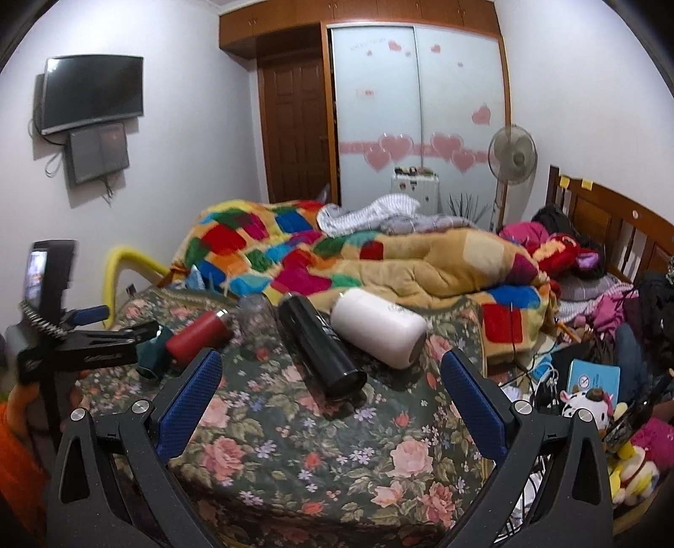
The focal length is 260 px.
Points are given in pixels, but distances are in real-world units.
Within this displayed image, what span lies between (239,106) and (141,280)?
2.078 meters

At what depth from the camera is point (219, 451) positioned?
267mm

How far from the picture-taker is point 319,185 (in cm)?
283.6

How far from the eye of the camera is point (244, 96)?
2273 mm

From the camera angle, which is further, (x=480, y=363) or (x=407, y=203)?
(x=407, y=203)

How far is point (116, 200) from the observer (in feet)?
3.601

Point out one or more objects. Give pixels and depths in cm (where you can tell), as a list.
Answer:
- green cup (152, 352): 35.9 cm
- blue box (594, 379)
- black flask (320, 342): 35.3 cm
- fan (512, 155): 127.6 cm
- colourful quilt (337, 257): 88.5 cm
- red flask (197, 337): 39.6 cm

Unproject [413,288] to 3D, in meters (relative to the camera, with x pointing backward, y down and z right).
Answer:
(-0.673, 0.026, 0.227)

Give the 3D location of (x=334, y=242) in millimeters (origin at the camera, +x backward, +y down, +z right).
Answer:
(-945, -135, 23)

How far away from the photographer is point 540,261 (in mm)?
745

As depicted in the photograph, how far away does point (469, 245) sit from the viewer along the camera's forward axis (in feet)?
2.152

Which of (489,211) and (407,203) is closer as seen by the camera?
(407,203)

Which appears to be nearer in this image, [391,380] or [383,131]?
[391,380]

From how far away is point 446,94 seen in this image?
1.586 metres

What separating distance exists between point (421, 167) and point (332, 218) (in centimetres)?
118.1

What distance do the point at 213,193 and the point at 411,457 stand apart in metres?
2.383

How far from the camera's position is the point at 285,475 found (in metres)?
0.243

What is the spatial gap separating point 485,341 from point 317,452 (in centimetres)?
46.1
